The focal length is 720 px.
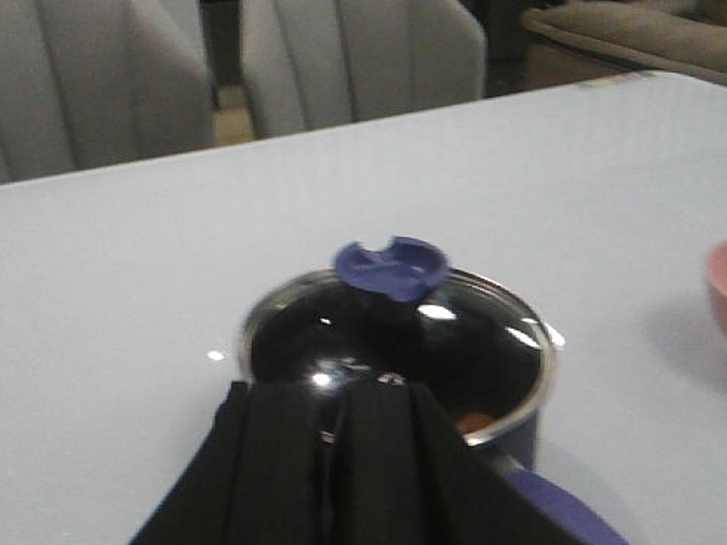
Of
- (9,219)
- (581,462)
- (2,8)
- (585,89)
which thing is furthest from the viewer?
(2,8)

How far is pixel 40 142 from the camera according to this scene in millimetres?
1237

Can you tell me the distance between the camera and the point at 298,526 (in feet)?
0.27

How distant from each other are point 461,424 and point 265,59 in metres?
1.02

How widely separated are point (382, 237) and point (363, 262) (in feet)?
1.03

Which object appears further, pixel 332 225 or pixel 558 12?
pixel 558 12

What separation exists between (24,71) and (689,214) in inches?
41.17

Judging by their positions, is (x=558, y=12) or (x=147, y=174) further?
(x=558, y=12)

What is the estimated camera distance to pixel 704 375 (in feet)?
1.66

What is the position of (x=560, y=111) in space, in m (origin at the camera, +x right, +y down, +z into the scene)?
(0.264, -0.216, 0.992)

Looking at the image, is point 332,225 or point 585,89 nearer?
point 332,225

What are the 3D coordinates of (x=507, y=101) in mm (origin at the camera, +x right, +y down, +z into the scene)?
(202, -241, 1035)

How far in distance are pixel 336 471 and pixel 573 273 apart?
563 mm

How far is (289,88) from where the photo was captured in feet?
4.29

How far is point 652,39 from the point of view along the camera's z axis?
5.309ft

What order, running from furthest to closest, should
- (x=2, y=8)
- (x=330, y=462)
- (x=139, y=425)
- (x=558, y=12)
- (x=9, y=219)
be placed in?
(x=558, y=12), (x=2, y=8), (x=9, y=219), (x=139, y=425), (x=330, y=462)

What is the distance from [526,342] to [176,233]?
0.42m

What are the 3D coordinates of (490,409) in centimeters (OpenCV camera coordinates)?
(6.2, 6.7, 36.0)

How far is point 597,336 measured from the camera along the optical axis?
547 mm

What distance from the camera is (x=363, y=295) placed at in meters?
0.37

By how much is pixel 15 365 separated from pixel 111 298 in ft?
0.33

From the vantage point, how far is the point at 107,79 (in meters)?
1.24

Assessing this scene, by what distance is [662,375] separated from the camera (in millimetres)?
508
